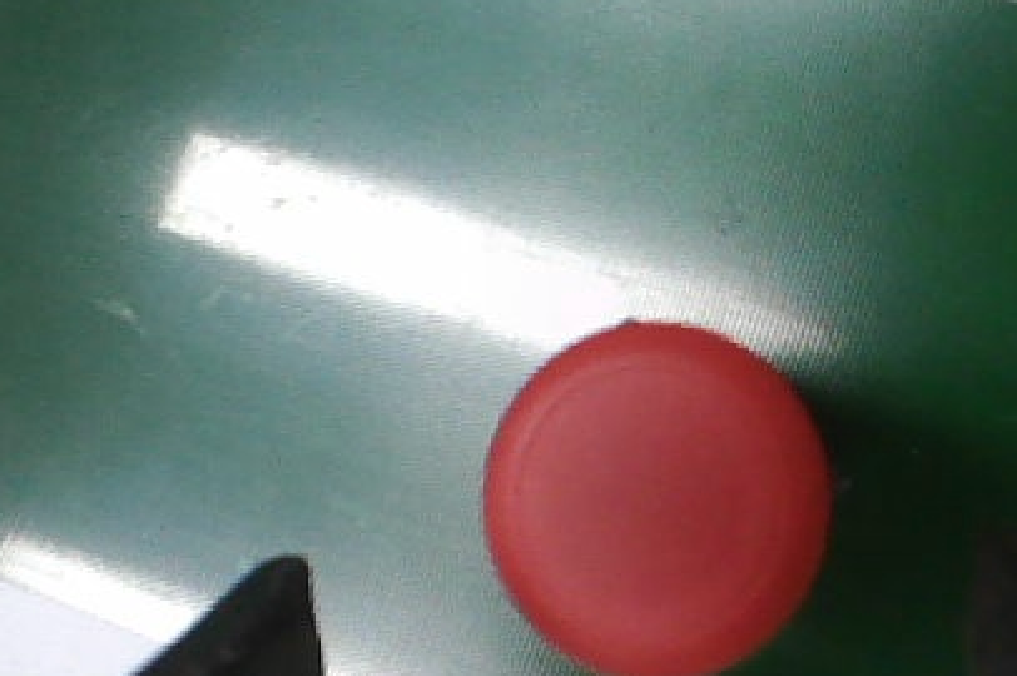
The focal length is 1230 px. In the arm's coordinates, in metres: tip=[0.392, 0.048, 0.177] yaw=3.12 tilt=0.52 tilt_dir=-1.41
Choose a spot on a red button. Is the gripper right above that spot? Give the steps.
Red button: pixel (655, 471)
Going straight down, the gripper lands at: (687, 613)
Offset right in the picture ≈ -0.003 m
Offset up in the picture ≈ 0.016 m
Picture right, in the arm's axes = (cos(yaw), sin(yaw)) = (cos(3.12), sin(3.12)) = (-1.000, 0.022)
Picture up, in the arm's axes = (-sin(yaw), cos(yaw)) = (-0.022, -1.000)
Move = offset right · picture right + offset up · picture up = -0.003 · (-1.000, 0.022) + 0.016 · (-0.022, -1.000) = (0.003, -0.016) m
New position = tip + move = (0.392, 0.048) + (0.003, -0.016) = (0.395, 0.032) m
Length of the move = √(0.003² + (-0.016)²) = 0.016 m
Lined up (within 0.02 m)? 0.016 < 0.02, so yes
